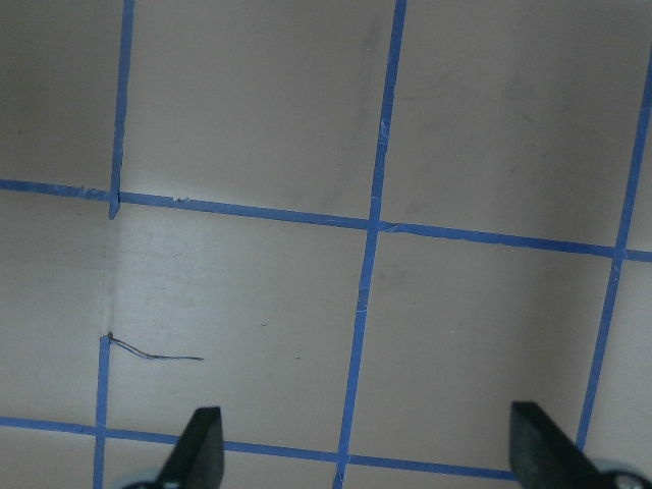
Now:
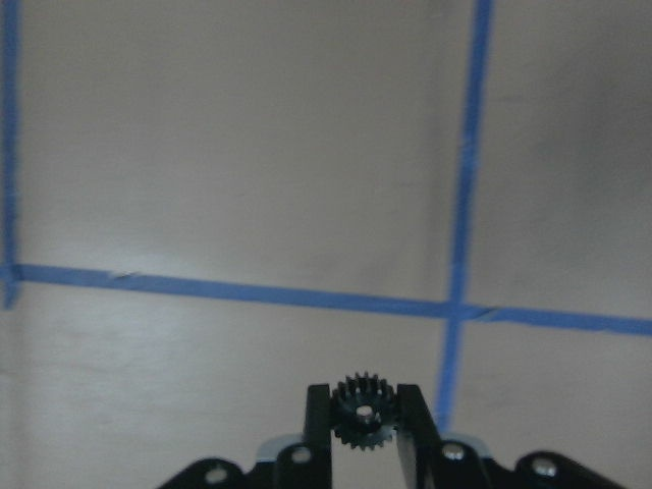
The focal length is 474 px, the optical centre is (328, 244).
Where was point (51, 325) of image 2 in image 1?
[136, 228]
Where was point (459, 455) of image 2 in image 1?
on the gripper
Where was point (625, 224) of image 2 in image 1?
[474, 175]
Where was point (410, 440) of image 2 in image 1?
on the gripper
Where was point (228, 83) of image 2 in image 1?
[243, 89]
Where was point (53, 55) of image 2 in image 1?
[144, 72]
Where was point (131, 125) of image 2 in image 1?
[187, 112]
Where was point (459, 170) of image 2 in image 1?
[375, 142]
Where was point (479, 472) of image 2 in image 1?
on the gripper
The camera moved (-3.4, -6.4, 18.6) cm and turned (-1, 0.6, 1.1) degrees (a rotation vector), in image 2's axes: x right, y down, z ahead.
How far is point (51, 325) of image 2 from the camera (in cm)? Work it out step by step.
In image 1: (136, 228)
Lens distortion: small
Corrected for the turn = (136, 228) rotated by (1, -0.6, -1.1) degrees = (130, 223)
Parallax in y = 223 - 325 = -102 px
Pixels from centre = 223 - 244 = -21 px
Depth = (focal length × move down - pixels from centre × move ahead) / parallax = (474 × (-6.4) - (-21) × 18.6) / (-102) = (-3033.6 - (-390.6)) / (-102) = -2643 / (-102) = 25.9 cm
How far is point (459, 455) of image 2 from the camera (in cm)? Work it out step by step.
In image 1: it moves with the camera, so can't triangulate
Depth ≈ 11.2 cm
